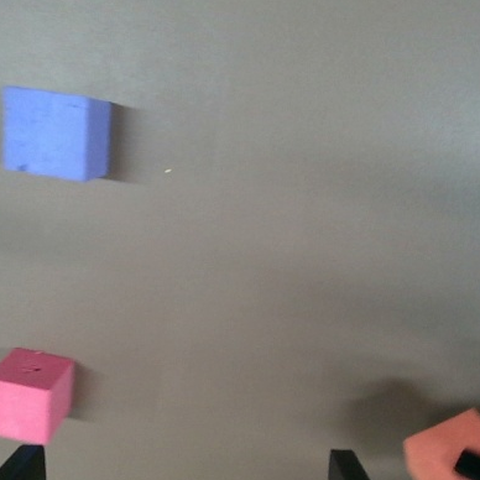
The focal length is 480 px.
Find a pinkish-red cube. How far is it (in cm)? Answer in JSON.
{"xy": [26, 394], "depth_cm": 41.8}
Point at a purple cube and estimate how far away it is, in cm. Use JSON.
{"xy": [56, 131], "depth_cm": 34.2}
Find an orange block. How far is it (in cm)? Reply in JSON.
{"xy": [448, 465], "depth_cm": 37.9}
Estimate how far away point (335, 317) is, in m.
0.436
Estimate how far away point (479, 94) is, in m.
0.366
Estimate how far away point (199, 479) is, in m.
0.508
